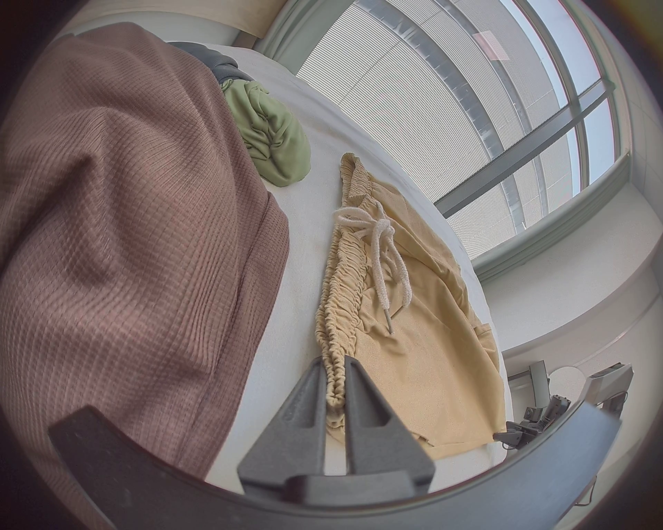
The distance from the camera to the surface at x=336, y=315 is 0.104 metres.
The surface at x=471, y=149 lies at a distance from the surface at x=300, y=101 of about 1.255 metres.
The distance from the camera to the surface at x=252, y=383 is 0.073 metres.
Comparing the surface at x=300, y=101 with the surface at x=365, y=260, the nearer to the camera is the surface at x=365, y=260.
